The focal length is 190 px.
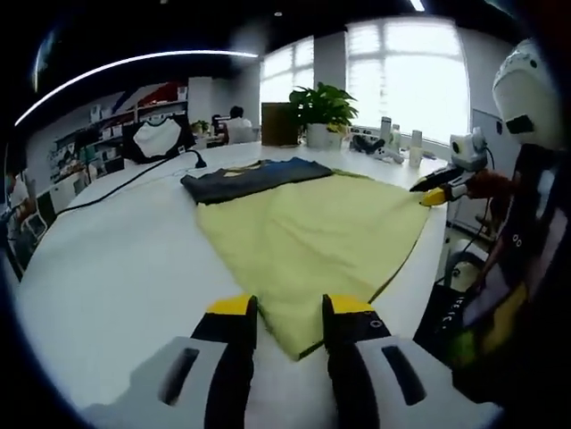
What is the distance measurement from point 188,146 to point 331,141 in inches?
32.90

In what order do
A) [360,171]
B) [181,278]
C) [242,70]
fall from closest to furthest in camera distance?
1. [181,278]
2. [360,171]
3. [242,70]

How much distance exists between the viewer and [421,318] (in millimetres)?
95

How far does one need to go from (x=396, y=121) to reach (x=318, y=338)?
2.569m

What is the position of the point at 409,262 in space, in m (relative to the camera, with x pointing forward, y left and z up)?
(0.152, -0.115, -0.049)

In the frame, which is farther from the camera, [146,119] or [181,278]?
[146,119]

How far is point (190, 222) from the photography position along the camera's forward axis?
0.219 meters

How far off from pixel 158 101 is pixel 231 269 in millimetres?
5438

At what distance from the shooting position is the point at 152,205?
0.269 metres

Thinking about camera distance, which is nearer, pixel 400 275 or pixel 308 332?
pixel 308 332

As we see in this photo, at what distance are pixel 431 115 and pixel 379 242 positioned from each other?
7.760 ft

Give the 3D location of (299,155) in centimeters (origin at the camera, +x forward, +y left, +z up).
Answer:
(68.8, -2.8, 21.6)

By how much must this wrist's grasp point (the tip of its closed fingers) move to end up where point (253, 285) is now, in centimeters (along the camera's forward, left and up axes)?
(0.8, 2.6, -0.5)

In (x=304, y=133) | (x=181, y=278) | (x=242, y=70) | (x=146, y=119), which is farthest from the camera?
(x=242, y=70)

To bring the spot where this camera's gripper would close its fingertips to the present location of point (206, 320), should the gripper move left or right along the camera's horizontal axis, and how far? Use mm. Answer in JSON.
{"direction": "left", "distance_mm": 39}

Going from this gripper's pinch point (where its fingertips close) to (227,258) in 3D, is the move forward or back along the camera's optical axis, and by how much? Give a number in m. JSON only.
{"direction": "forward", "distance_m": 0.036}

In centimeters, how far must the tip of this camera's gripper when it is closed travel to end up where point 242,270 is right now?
4.6

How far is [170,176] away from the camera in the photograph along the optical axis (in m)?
0.448

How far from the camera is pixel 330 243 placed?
184 millimetres

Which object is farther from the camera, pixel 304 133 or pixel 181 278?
pixel 304 133

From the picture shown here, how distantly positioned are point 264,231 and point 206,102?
5.471m

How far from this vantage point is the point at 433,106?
1464 mm

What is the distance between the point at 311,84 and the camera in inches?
105.81

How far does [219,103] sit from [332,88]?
16.126ft

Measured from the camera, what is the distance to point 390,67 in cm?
163.9

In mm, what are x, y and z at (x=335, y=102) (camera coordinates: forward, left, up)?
(794, -212, 540)

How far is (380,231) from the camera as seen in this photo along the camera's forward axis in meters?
0.203
